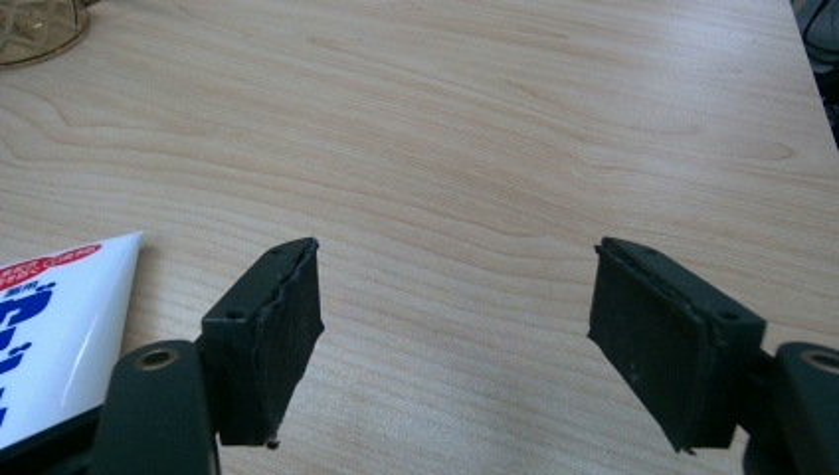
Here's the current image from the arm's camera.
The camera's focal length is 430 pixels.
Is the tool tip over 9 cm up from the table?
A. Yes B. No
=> B
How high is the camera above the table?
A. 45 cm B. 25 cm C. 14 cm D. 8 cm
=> C
